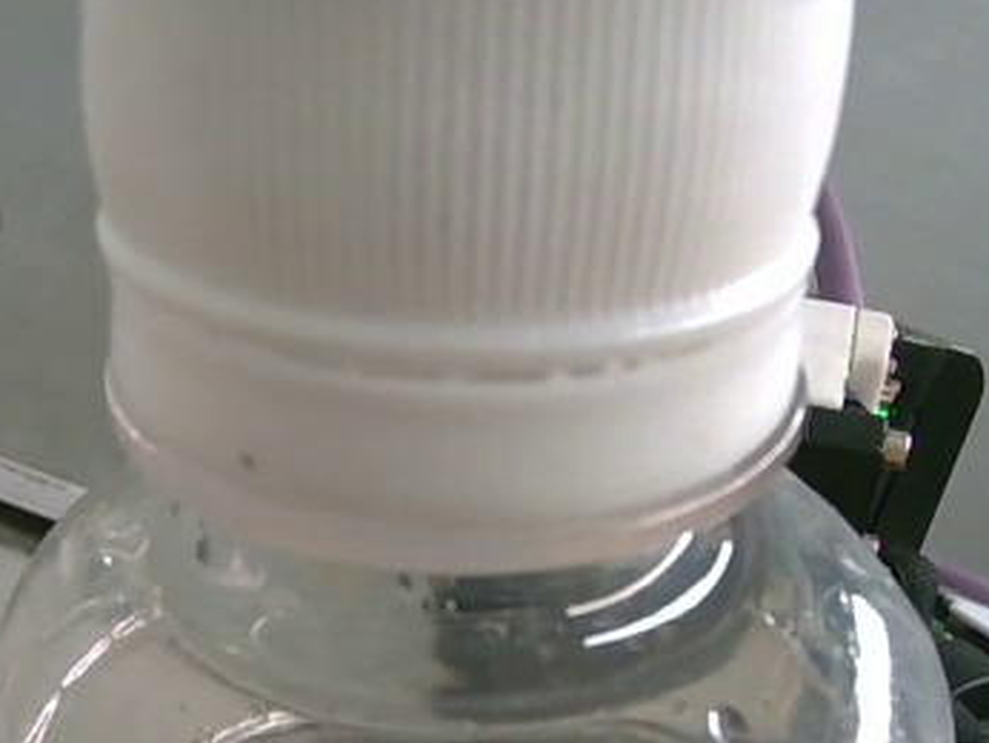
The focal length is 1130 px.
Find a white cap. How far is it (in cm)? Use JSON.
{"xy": [461, 107], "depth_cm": 4.9}
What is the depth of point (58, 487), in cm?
75.3
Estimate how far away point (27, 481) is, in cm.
75.3
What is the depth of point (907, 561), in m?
0.253
